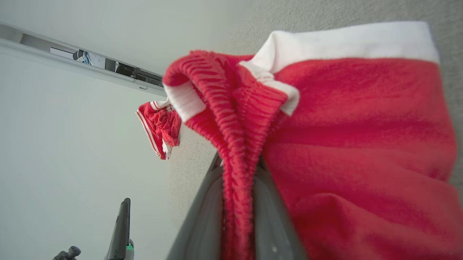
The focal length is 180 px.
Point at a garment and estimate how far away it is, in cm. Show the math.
Pixel: (160, 118)
Edges: (151, 101), (172, 146)
Span in pixels = sqrt((172 - 151)**2 + (146 - 101)**2) = 50 px
Real span ~ 14.1 cm
Depth = focal length * real span / span in pixels = 180 * 14.1 / 50 = 50.8 cm
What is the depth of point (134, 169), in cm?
88.9
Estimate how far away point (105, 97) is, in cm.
83.8
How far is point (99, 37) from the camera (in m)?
0.892
